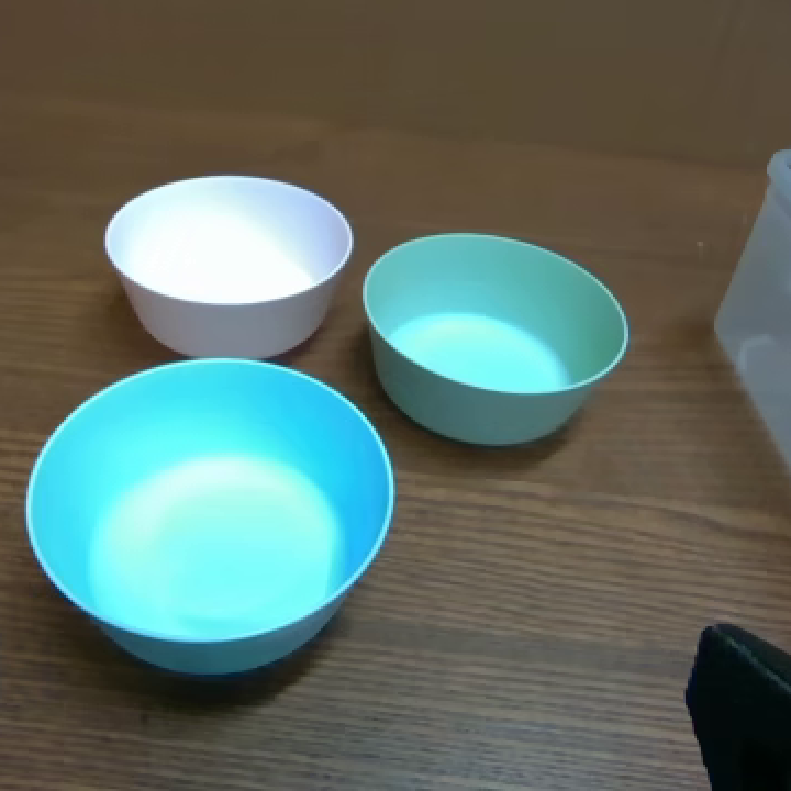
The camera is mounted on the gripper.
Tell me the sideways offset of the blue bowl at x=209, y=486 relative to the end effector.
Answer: 2.2 inches left
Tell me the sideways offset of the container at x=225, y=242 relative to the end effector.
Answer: 2.7 inches left
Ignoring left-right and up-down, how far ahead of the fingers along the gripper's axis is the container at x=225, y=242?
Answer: 12.8 inches
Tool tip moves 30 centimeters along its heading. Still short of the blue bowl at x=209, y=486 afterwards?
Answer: no
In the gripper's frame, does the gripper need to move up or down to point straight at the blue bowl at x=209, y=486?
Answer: down
